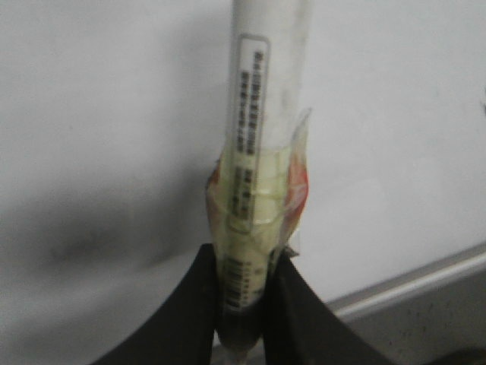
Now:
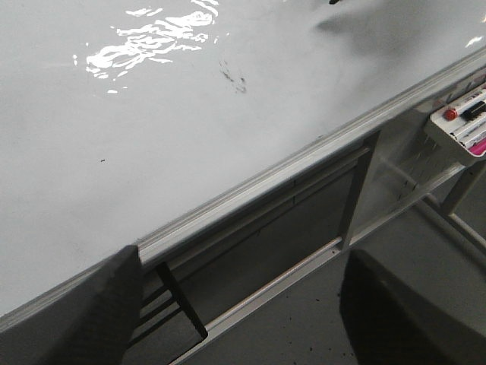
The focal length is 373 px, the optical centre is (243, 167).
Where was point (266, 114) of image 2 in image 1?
out of view
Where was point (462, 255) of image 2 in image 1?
out of view
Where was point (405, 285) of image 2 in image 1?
on the gripper
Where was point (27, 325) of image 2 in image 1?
on the gripper
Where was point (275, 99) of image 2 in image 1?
out of view
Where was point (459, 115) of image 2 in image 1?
out of view
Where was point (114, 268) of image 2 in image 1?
on the gripper
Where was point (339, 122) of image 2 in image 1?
out of view
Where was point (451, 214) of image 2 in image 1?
out of view
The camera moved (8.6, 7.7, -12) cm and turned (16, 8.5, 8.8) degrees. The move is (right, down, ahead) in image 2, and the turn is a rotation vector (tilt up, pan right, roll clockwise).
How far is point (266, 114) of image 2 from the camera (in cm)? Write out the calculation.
In image 1: out of view, so can't triangulate
Estimated depth ≈ 30.8 cm
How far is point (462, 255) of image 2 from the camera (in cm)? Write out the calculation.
In image 1: out of view, so can't triangulate
Estimated depth ≈ 115.0 cm
